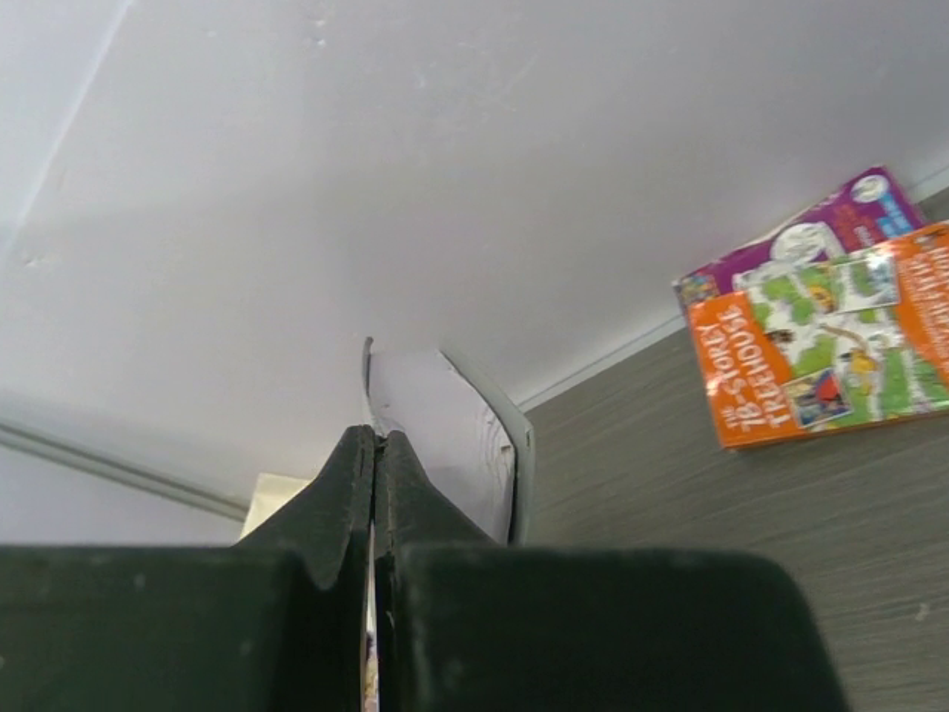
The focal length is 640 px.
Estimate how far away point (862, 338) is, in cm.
48.3
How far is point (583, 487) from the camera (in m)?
0.688
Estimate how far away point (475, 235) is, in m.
0.617
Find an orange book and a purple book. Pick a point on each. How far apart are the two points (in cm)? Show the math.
Orange book: at (863, 341), depth ≈ 48.1 cm
Purple book: at (868, 214), depth ≈ 53.2 cm
Offset across the image ≈ 11.7 cm
Depth offset = 53.2 - 48.1 = 5.1 cm
Straight-line distance = sqrt(offset across the image^2 + depth offset^2) = sqrt(11.7^2 + 5.1^2) = 12.8 cm
